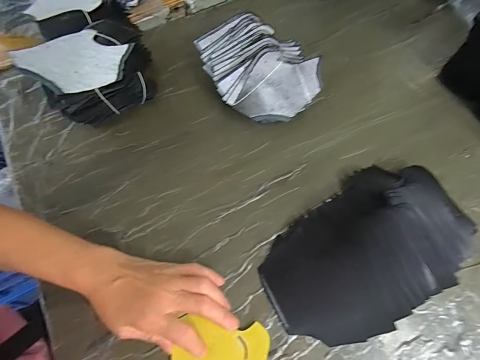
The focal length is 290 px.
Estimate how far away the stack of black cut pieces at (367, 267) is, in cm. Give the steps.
Edge pixels: (284, 329), (447, 193)
Real span ≈ 25.6 cm
Apparent span = √((447 − 284)² + (329 − 193)²) = 212 px
Distance from the camera = focal length × real span / apparent span = 290 × 25.6 / 212 = 35.0 cm
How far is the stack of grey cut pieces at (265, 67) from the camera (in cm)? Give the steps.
Edge pixels: (201, 36), (308, 105)
Real span ≈ 20.1 cm
Apparent span = √((308 − 201)² + (105 − 36)²) = 127 px
Distance from the camera = focal length × real span / apparent span = 290 × 20.1 / 127 = 45.9 cm
